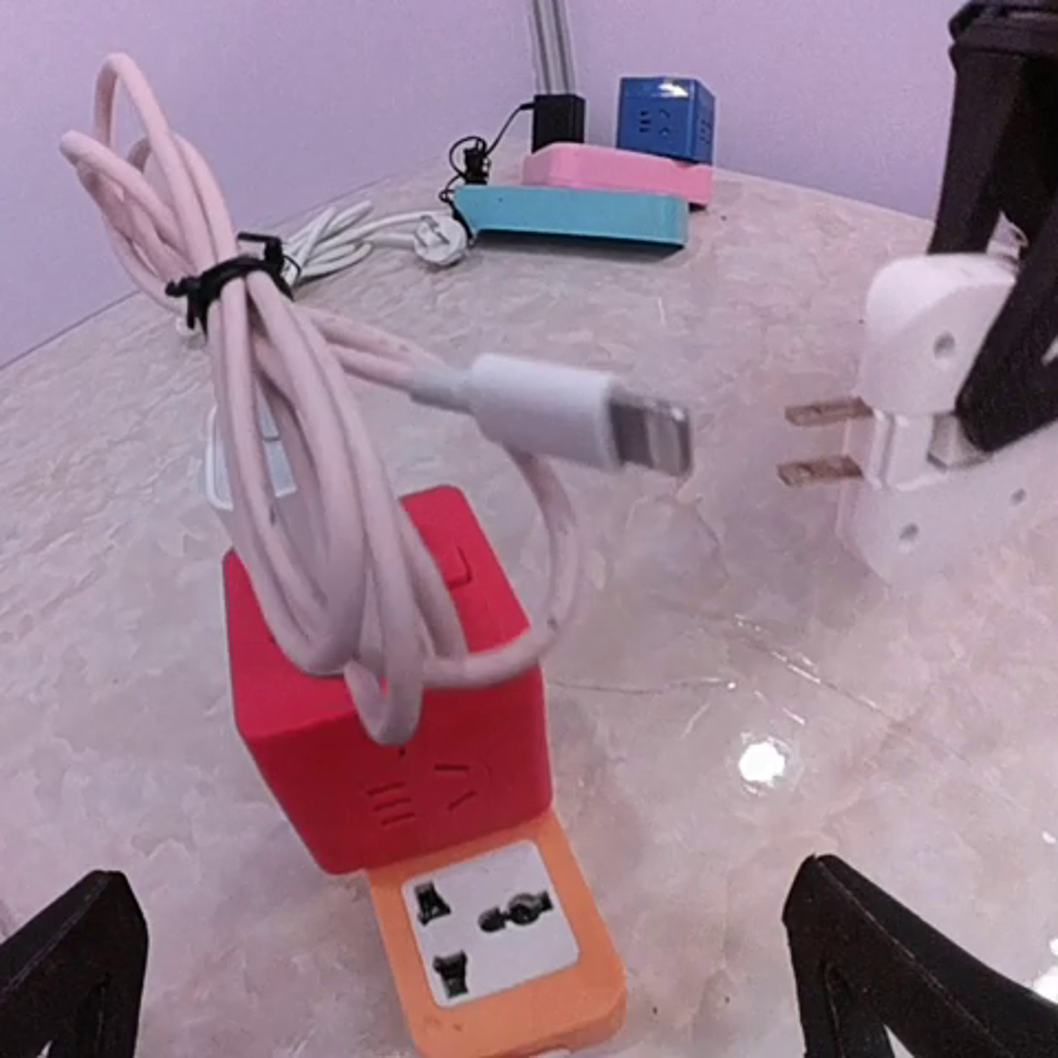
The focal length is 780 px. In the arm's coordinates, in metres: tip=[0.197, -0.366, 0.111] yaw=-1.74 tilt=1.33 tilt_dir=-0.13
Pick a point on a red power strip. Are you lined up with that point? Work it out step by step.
Red power strip: at (369, 805)
Where the gripper would land if it went straight down: (510, 1032)
Error right in the picture ≈ -0.025 m
Error up in the picture ≈ 0.042 m
Picture right, in the arm's axes = (cos(yaw), sin(yaw)) = (cos(-1.74), sin(-1.74)) = (-0.168, -0.986)
Picture up, in the arm's axes = (-sin(yaw), cos(yaw)) = (0.986, -0.168)
Move = error right × picture right + error up × picture up = -0.025 × (-0.168, -0.986) + 0.042 × (0.986, -0.168) = (0.046, 0.018) m
Goal = tip + move = (0.197, -0.366) + (0.046, 0.018) = (0.243, -0.348) m
Length of the move = √(0.046² + 0.018²) = 0.049 m
Lined up (within 0.02 m)? 0.049 ≥ 0.02, so no
